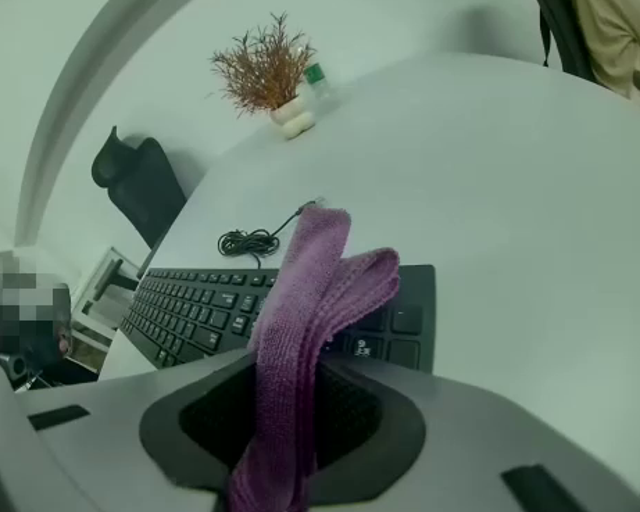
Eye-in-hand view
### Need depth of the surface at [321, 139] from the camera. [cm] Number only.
37.1

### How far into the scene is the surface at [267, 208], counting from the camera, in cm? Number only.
28.6

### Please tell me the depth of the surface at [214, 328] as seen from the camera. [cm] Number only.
16.7

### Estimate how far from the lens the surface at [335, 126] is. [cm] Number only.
38.7

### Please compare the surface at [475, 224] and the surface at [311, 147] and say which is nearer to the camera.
surface at [475, 224]

